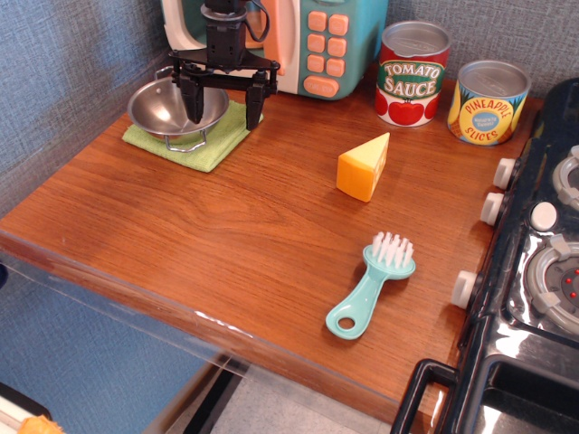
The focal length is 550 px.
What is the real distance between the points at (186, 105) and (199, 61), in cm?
4.6
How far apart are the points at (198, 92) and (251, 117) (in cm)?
5.8
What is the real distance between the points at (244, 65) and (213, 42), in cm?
3.4
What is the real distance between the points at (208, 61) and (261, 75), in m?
0.050
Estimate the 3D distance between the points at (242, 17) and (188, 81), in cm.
8.0
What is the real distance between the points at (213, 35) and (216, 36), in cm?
0.3
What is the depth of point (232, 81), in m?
0.516
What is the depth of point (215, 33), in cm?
48.0
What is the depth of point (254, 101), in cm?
51.7
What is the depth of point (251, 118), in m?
0.530
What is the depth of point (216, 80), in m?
0.517
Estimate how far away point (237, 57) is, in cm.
49.4
